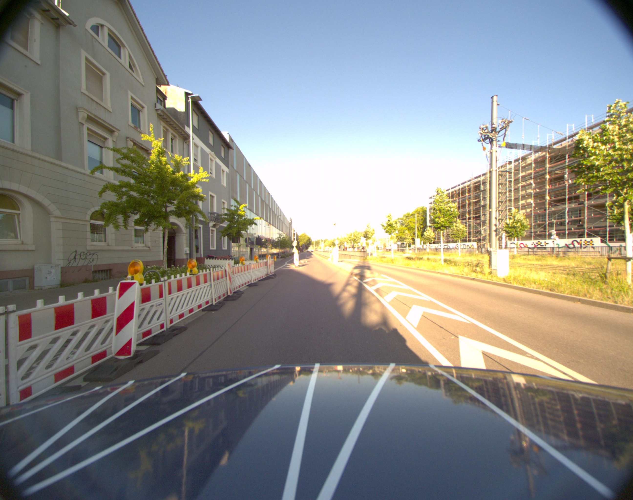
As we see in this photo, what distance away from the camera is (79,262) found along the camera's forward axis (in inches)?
394

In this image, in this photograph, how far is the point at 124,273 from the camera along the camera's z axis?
12.4m

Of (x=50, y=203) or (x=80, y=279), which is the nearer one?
(x=50, y=203)

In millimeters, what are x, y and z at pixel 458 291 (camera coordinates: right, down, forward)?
(5143, 1414, 8152)

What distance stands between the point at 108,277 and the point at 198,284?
9.85 m

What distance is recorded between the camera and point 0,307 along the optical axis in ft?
21.6

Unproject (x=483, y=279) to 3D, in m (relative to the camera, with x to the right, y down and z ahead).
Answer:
(7.26, 1.16, 9.73)

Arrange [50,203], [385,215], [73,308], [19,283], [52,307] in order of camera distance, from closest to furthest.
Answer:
[73,308] < [52,307] < [19,283] < [50,203] < [385,215]

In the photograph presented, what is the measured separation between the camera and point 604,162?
6.96m

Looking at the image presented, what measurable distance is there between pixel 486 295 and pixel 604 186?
18.7ft

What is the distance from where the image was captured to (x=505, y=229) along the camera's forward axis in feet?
89.9

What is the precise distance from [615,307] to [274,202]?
68.3 m

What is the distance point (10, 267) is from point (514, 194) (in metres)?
70.0

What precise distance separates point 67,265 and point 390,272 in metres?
16.9

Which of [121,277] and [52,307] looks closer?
[52,307]

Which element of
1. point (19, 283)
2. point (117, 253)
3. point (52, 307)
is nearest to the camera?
point (52, 307)

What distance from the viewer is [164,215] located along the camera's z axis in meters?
9.89

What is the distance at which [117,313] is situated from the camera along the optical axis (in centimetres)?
300

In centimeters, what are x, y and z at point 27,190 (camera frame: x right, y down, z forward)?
(-1067, -227, 817)

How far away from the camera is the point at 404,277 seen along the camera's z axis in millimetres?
12374

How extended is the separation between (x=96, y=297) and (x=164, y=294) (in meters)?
6.50

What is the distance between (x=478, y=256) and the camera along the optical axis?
91.1 feet

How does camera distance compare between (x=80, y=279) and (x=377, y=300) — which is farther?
(x=80, y=279)
